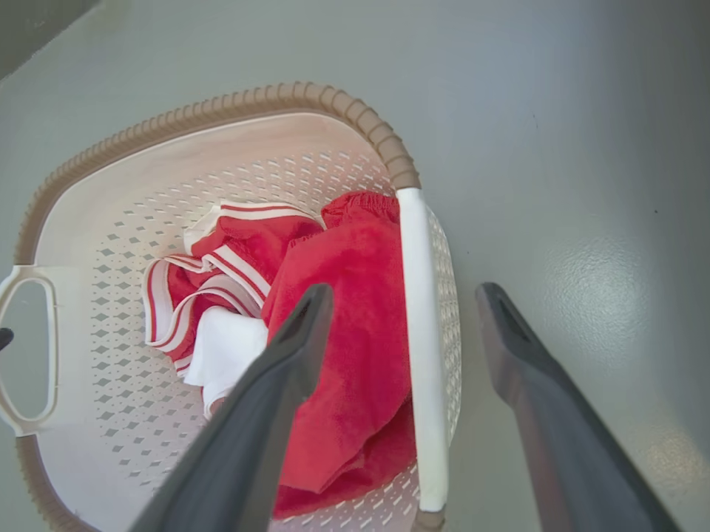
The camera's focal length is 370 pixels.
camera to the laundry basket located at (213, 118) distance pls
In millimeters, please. 180 mm, roughly.
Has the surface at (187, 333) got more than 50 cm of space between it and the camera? No
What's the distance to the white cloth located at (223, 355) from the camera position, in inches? 10.1 in or so.
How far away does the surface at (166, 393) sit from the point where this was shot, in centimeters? I'd estimate 31.5 cm.
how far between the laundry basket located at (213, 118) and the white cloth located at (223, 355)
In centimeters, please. They're about 15.5 cm apart.
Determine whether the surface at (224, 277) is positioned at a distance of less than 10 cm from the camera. No
